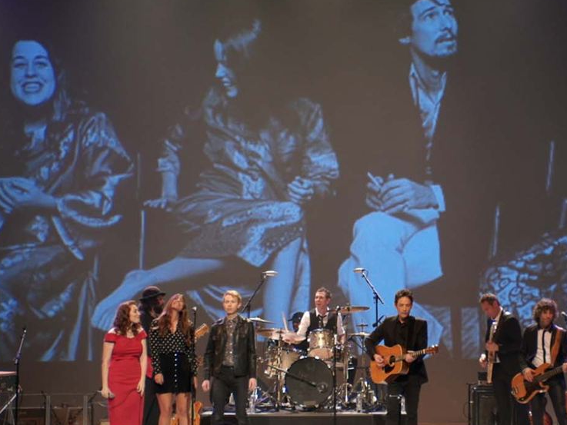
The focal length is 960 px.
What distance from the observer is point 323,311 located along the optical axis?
1246 cm

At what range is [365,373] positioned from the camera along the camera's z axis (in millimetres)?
12527

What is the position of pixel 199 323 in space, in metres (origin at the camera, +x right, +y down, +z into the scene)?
(-1.21, 1.60, 13.95)

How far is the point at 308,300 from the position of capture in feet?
45.3

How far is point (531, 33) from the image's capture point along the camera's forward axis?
45.0 ft

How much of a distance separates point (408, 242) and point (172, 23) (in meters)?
4.80

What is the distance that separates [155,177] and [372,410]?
4799 mm

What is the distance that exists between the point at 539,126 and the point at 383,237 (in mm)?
2773

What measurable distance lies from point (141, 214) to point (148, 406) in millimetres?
3864

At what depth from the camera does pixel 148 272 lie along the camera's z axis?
14085 mm

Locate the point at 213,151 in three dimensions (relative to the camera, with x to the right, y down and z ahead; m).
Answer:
(-1.02, -0.90, 14.14)

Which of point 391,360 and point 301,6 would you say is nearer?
point 391,360

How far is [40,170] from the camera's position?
47.0 feet

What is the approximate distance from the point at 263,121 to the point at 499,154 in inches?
137

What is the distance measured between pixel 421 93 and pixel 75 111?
16.8 feet

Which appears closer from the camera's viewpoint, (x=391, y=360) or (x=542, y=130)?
(x=391, y=360)

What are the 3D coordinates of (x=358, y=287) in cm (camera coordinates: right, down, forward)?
(107, 107, 1372)

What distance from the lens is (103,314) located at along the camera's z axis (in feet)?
46.2

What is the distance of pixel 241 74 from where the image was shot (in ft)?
46.7

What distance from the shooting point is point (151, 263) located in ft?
46.2

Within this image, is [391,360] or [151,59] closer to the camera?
[391,360]
